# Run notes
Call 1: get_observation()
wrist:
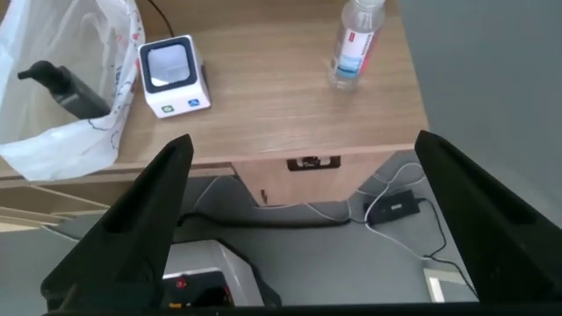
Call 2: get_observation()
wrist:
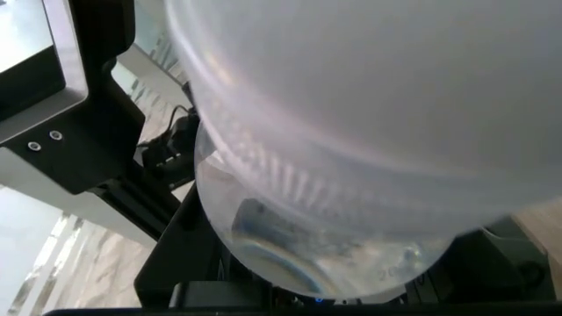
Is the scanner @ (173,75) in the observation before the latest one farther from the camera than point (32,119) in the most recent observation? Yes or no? Yes.
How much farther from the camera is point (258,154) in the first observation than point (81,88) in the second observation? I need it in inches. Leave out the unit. 11.4
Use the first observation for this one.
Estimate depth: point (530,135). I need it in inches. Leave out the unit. 50.6
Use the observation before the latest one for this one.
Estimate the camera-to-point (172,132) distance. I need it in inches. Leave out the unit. 19.9
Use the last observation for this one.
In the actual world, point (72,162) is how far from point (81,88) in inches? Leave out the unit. 2.8
